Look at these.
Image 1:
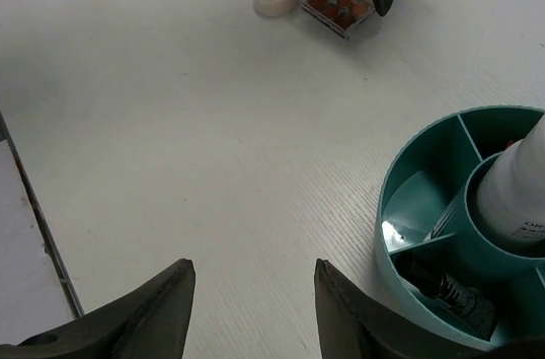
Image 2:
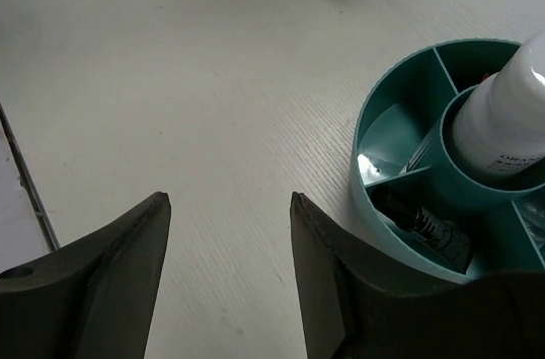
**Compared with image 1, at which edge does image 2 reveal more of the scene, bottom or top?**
bottom

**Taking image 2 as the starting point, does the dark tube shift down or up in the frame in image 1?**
down

